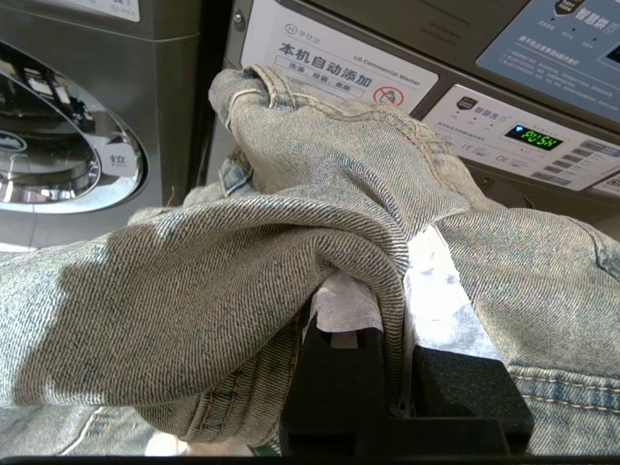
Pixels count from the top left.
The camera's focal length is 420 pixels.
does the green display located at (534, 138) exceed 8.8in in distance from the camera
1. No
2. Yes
2
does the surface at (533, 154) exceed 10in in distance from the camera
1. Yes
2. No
1
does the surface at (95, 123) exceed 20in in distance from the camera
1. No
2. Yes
2
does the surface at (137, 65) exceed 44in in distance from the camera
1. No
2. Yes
1
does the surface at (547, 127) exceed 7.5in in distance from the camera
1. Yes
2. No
1
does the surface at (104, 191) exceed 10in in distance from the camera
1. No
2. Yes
2
